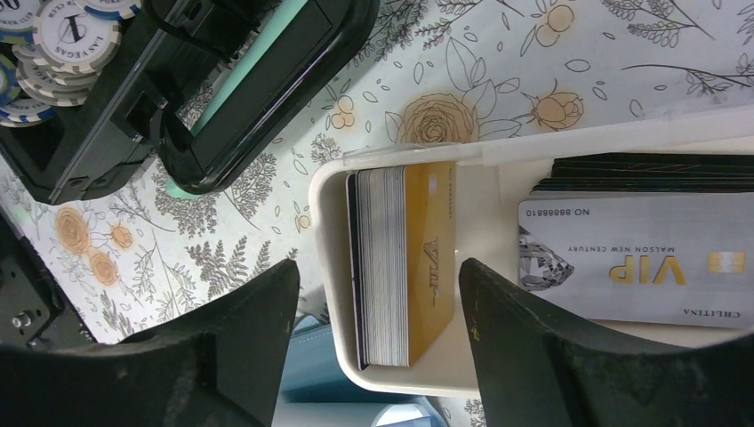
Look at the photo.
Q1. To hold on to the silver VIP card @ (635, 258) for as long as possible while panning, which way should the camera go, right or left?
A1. Right.

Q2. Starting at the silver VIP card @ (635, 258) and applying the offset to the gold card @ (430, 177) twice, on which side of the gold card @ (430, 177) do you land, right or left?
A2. Left.

